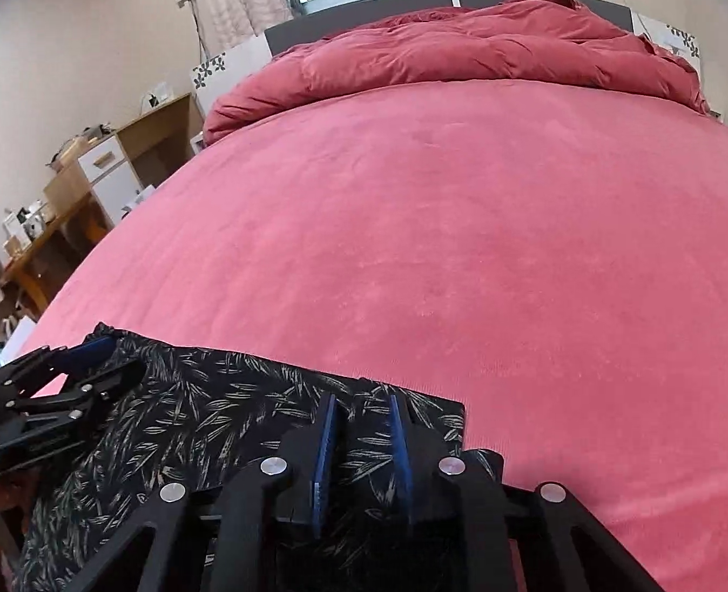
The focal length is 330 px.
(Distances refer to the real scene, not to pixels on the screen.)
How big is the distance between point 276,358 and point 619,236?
25.6 centimetres

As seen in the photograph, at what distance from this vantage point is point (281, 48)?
1.327 meters

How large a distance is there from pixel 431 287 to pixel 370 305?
0.039 meters

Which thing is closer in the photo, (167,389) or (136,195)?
(167,389)

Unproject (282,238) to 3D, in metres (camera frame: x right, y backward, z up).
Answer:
(-0.072, -0.288, 0.051)

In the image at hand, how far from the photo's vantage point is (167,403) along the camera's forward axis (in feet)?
0.499

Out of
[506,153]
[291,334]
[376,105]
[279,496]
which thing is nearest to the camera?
[279,496]

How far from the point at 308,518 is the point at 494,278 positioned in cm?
17.4

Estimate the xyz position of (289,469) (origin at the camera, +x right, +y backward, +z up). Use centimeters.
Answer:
(-1.9, -7.4, -4.3)

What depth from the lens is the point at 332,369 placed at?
0.555ft

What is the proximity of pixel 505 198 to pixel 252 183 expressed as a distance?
1.082ft

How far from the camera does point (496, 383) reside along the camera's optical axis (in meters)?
0.145

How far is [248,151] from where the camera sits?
0.600m

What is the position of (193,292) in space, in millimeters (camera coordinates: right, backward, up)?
(-148, -264, 5)

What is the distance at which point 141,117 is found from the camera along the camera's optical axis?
1.349 meters

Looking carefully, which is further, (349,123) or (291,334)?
(349,123)

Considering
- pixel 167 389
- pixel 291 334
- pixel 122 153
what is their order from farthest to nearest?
1. pixel 122 153
2. pixel 291 334
3. pixel 167 389

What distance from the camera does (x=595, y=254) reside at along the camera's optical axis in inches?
7.46

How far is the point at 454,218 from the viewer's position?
0.250 m

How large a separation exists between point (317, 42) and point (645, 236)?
1.562 metres

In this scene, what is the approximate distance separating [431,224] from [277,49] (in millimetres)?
1697

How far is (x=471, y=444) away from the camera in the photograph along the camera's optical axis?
125mm
